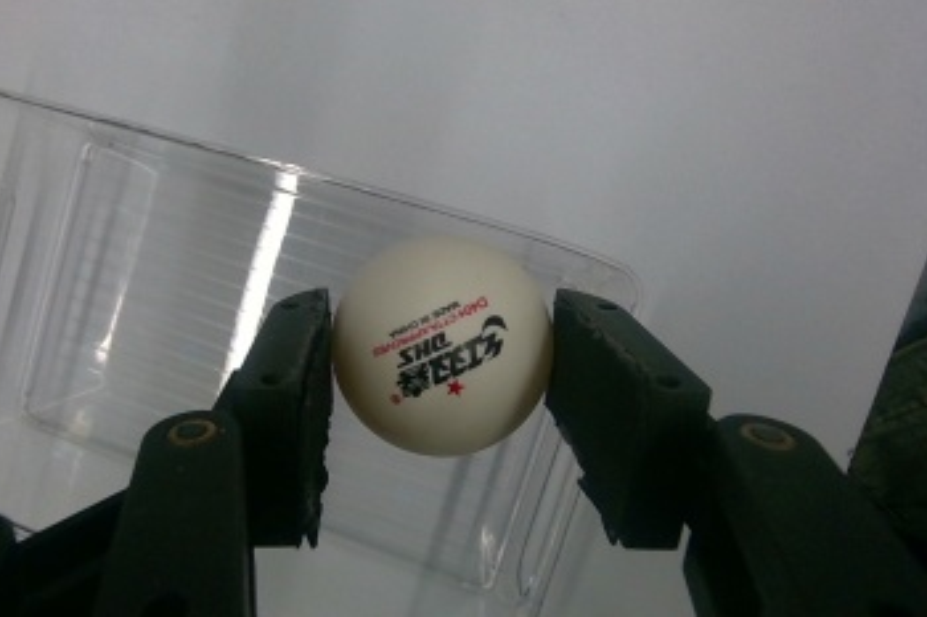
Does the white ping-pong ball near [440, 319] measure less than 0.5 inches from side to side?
Nope.
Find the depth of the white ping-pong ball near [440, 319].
3.2 inches.
